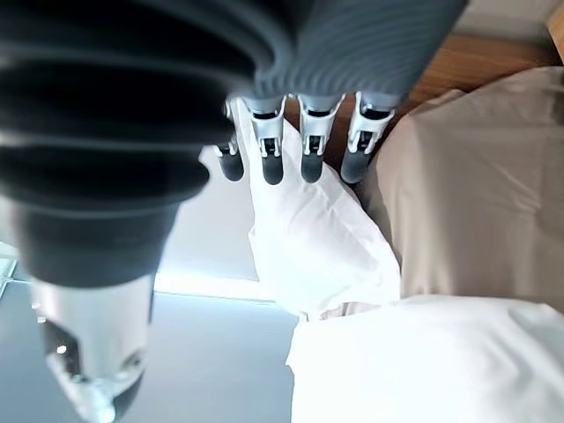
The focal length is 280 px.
The spot at (181, 174) and the spot at (442, 152): which of them is farther from the lens?
Answer:
spot at (442, 152)
Give the depth of the spot at (536, 316) relative to the camera. Use mm. Digits only.
Answer:
238
From the camera's point of view, which is nearer: the spot at (256, 392) or the spot at (560, 260)?
Answer:
spot at (560, 260)
Compute the depth of the spot at (319, 210) in camera coordinates. Use mm. Digits only.
Answer:
504
How far apart, point to point, are the spot at (536, 316) and the spot at (214, 335) (mm)? Digits only.
Answer:
1114
How distant is the spot at (256, 392) from the spot at (319, 210) (mm)? Digits only.
Answer:
902
